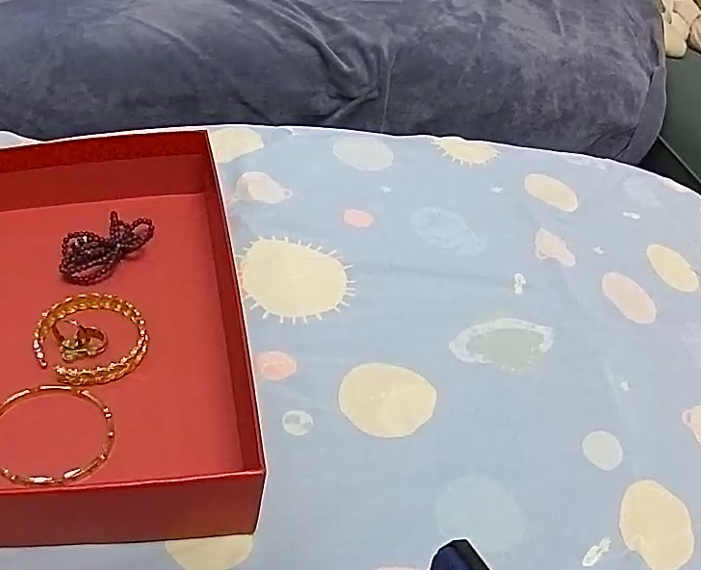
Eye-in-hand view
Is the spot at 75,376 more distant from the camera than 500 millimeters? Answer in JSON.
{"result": false}

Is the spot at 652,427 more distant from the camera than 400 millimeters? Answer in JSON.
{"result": false}

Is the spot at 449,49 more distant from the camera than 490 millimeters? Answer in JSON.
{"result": true}

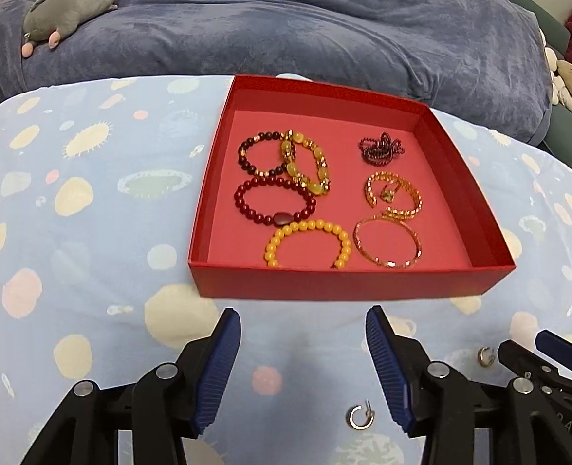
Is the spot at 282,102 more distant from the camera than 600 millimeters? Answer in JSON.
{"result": false}

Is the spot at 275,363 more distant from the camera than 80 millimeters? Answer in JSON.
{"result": true}

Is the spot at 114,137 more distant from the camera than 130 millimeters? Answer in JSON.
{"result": true}

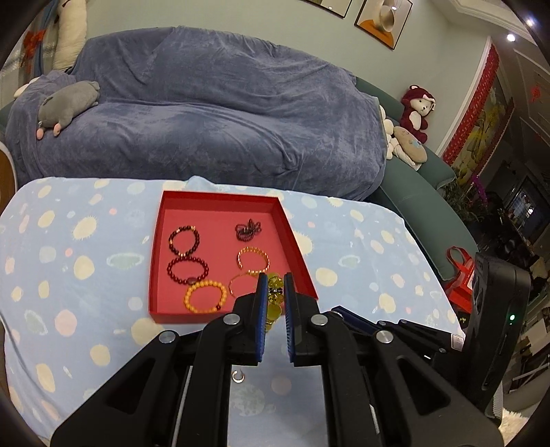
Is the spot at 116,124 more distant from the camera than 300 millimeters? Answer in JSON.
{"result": true}

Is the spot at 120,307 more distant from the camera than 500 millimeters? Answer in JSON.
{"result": false}

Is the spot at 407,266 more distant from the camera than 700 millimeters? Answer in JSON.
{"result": false}

